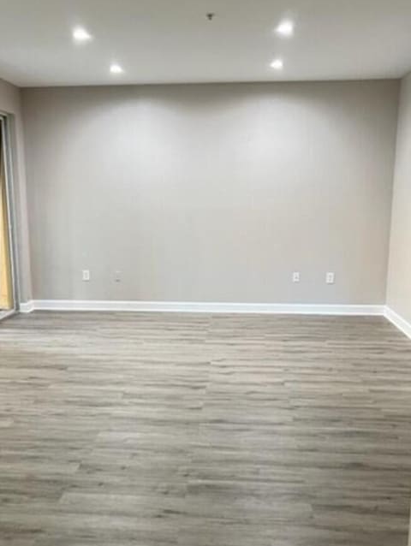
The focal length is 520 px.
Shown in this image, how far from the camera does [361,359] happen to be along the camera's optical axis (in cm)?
455

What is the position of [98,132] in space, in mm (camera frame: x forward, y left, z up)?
(6154, 1261, 1659)

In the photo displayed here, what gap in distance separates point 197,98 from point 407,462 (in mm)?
4584

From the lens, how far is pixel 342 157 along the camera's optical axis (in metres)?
6.00

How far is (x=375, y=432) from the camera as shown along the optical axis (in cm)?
314

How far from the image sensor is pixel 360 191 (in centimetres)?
604

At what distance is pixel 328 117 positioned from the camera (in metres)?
5.95

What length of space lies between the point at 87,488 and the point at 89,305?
4.09 m

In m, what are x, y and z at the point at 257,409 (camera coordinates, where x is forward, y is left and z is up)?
(3.47, -0.35, -0.92)

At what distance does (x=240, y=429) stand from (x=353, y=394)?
1037 mm

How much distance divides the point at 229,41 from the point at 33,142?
2.98 metres

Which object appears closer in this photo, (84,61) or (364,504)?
(364,504)

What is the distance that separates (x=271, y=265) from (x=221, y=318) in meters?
0.89

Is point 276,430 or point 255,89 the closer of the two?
point 276,430

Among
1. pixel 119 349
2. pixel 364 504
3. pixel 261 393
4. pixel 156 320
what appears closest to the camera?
pixel 364 504

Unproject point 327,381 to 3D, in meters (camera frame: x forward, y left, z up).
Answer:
(4.01, -0.94, -0.84)

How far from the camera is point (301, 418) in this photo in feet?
11.0

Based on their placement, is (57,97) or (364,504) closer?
(364,504)

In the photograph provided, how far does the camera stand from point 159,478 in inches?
102

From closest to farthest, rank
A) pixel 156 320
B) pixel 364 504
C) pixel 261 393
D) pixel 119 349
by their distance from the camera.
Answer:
pixel 364 504, pixel 261 393, pixel 119 349, pixel 156 320

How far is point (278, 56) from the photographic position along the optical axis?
4.79 metres

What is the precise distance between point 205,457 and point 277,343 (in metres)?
2.35

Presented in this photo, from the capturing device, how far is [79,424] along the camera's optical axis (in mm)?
3207
